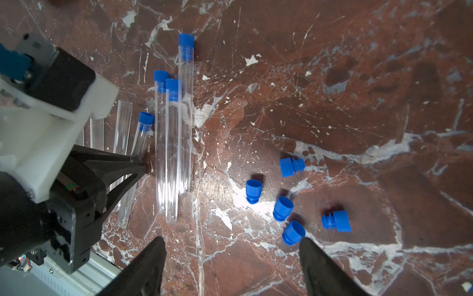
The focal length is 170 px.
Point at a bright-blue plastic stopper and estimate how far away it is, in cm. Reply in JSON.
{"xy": [337, 220], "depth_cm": 14.0}
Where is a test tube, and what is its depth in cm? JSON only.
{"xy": [161, 75], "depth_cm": 17.7}
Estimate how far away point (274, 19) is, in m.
0.14
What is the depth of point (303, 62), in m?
0.14
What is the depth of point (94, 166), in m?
0.15
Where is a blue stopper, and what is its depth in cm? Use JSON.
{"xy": [253, 184], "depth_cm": 16.3}
